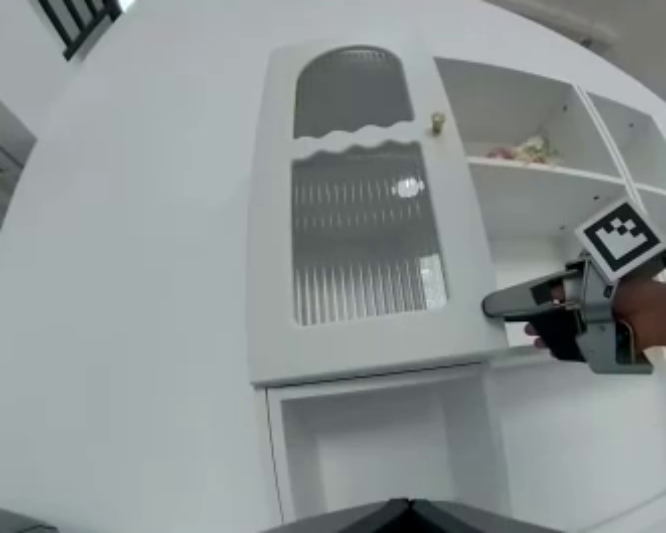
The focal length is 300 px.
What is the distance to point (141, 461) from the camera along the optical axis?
20.84 inches

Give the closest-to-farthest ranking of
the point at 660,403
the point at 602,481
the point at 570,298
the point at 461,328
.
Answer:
the point at 570,298 < the point at 461,328 < the point at 602,481 < the point at 660,403

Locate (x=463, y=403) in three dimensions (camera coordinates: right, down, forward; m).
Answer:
(0.192, 0.199, 0.389)

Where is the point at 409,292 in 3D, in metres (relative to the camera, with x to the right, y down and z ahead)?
(0.093, 0.030, 0.368)

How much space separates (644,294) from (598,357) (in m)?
0.07

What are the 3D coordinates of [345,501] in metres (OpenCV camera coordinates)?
(0.003, 0.437, 0.461)

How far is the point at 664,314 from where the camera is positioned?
17.2cm

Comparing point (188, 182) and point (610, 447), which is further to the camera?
point (188, 182)

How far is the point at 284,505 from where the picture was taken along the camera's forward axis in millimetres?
279

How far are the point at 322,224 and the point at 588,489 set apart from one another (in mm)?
768

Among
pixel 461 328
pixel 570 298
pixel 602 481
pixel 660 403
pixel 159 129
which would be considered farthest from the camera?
pixel 159 129

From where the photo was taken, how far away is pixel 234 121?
0.90 m

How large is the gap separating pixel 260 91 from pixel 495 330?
38.18 inches

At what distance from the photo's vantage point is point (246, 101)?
3.059 ft

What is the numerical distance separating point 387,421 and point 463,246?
14.20 inches

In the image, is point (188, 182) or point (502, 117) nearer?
point (502, 117)

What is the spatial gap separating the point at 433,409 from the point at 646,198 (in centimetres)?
66.8

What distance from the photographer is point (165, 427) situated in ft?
1.83

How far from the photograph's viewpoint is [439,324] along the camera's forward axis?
1.119ft

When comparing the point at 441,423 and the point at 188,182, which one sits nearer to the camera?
the point at 441,423

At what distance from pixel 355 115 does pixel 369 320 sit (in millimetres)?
343

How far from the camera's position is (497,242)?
66.2cm

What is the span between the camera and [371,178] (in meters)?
0.45
